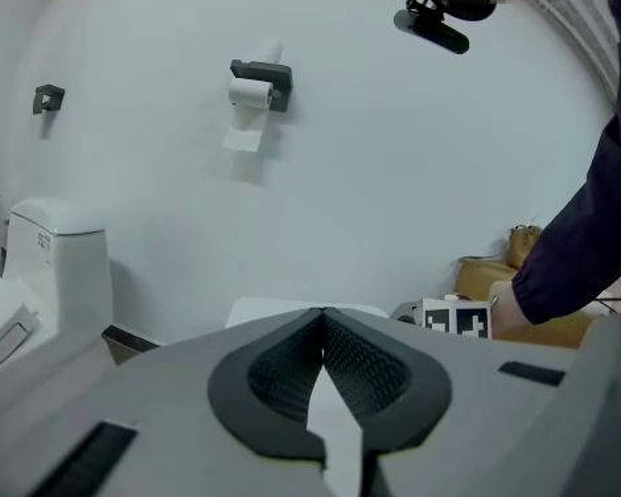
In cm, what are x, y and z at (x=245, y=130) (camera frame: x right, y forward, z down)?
(-17.9, 46.0, -30.9)

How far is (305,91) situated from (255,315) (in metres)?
0.622

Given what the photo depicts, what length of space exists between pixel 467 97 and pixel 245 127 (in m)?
0.788

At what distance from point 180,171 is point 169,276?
357 mm

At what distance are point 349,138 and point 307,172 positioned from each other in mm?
165

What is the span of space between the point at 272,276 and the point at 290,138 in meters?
0.426

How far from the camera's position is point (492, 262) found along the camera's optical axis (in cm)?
61.5

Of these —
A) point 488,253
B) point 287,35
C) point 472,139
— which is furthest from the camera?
point 488,253

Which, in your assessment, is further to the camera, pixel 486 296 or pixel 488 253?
pixel 488 253

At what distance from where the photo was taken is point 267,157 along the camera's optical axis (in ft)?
1.745

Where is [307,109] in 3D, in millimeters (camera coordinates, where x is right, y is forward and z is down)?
(-14, 494, -404)

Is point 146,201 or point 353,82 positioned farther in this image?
point 146,201

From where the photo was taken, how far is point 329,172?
0.550 m

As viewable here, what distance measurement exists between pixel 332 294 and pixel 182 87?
833mm

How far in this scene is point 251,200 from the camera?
56.4 cm

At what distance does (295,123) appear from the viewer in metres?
0.506

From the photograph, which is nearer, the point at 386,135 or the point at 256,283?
the point at 386,135

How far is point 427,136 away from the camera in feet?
1.714

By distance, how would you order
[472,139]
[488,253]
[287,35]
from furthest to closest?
[488,253]
[472,139]
[287,35]

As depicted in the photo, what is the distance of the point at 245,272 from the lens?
0.626 metres

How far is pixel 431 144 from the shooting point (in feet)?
1.740

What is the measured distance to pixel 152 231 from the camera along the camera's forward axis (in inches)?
22.78

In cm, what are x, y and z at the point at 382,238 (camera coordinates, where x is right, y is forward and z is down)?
(22.9, 61.2, -2.8)
